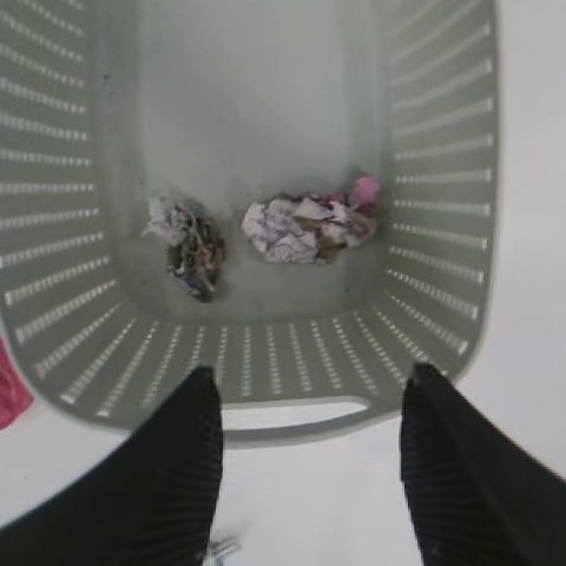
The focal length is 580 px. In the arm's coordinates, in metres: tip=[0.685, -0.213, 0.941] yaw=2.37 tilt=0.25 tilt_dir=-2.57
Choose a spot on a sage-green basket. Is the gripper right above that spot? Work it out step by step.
Sage-green basket: at (229, 354)
Spot straight below the gripper: (285, 260)
Error right in the image ≈ -0.024 m
Error up in the image ≈ -0.034 m
Image right, in the arm's axes = (cos(yaw), sin(yaw)) = (cos(2.37), sin(2.37)) = (-0.717, 0.697)
Image up, in the arm's axes = (-sin(yaw), cos(yaw)) = (-0.697, -0.717)
Move = error right * image right + error up * image up = -0.024 * (-0.717, 0.697) + (-0.034) * (-0.697, -0.717) = (0.041, 0.008) m
Goal = tip + move = (0.685, -0.213) + (0.041, 0.008) = (0.726, -0.205) m
Distance to move = sqrt(0.041^2 + 0.008^2) = 0.042 m
Lined up (within 0.02 m)? 0.042 >= 0.02, so no
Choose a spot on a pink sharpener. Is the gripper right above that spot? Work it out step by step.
Pink sharpener: at (364, 191)
Spot straight below the gripper: (285, 260)
Error right in the image ≈ 0.035 m
Error up in the image ≈ 0.030 m
Image right, in the arm's axes = (cos(yaw), sin(yaw)) = (cos(2.37), sin(2.37)) = (-0.717, 0.697)
Image up, in the arm's axes = (-sin(yaw), cos(yaw)) = (-0.697, -0.717)
Move = error right * image right + error up * image up = 0.035 * (-0.717, 0.697) + 0.030 * (-0.697, -0.717) = (-0.046, 0.003) m
Goal = tip + move = (0.685, -0.213) + (-0.046, 0.003) = (0.639, -0.210) m
Distance to move = sqrt((-0.046)^2 + 0.003^2) = 0.046 m
Lined up (within 0.02 m)? 0.046 >= 0.02, so no
